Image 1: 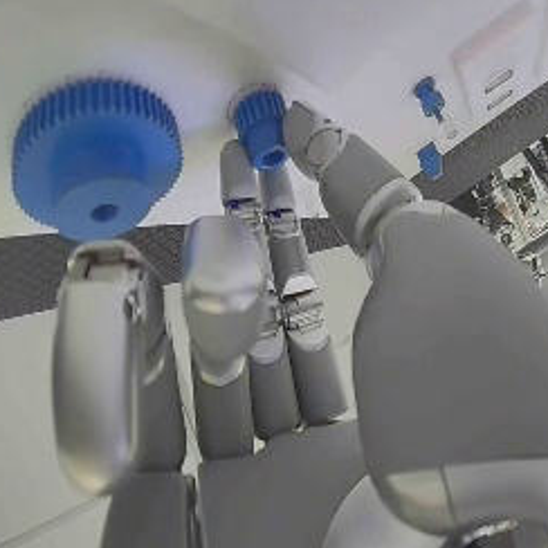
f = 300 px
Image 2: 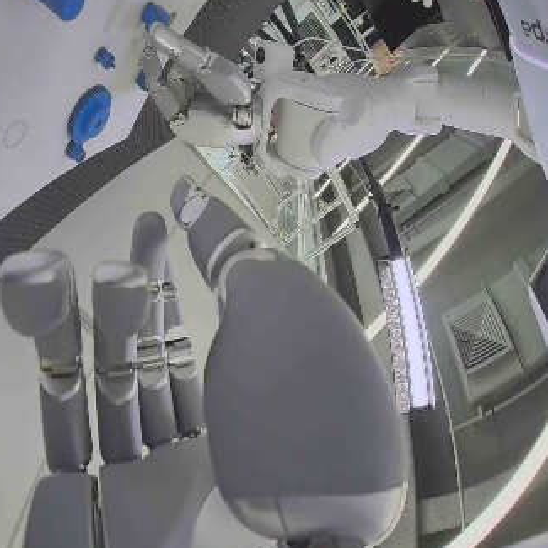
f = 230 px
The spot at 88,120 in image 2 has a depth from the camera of one hundred eighty millimetres.
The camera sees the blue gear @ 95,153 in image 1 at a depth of eighty-seven millimetres.
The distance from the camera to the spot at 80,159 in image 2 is two hundred five millimetres.
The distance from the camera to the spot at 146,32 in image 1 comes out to seventy-five millimetres.
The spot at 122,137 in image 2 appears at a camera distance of three hundred twenty-nine millimetres.
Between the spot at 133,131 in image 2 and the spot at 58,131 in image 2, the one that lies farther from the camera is the spot at 133,131 in image 2.
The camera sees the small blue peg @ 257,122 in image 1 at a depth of one hundred seventeen millimetres.
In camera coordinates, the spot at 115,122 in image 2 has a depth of two hundred seventy-one millimetres.
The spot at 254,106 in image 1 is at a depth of one hundred fifteen millimetres.
